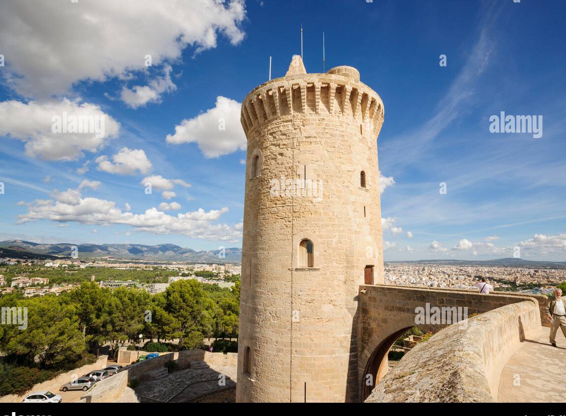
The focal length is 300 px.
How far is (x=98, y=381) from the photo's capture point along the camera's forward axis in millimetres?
25892

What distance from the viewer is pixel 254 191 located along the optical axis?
12.9 m

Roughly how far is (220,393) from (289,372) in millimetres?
16084

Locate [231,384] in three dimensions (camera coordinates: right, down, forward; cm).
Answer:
(-440, 1512, 2554)

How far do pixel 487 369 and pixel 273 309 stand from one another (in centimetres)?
801

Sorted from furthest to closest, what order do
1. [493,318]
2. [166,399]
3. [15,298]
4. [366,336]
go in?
1. [15,298]
2. [166,399]
3. [366,336]
4. [493,318]

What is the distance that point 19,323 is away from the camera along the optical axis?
27.5m

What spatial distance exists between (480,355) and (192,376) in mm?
29536

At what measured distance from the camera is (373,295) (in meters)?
10.9

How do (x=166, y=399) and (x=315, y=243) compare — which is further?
(x=166, y=399)

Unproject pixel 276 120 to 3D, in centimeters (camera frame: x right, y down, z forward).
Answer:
(-24, -373, 1265)

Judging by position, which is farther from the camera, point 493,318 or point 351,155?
point 351,155

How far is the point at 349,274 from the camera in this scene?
1136 cm

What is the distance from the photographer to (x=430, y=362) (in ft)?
12.2

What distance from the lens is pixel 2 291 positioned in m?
60.2

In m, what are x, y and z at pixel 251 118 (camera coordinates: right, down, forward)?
(-1.43, -4.14, 13.79)

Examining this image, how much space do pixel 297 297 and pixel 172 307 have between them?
30.2 m

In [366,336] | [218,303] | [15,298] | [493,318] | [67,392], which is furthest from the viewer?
[218,303]

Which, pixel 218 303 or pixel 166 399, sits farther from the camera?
pixel 218 303

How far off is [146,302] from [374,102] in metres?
40.3

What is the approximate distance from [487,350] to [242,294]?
33.0ft

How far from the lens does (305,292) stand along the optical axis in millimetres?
10983
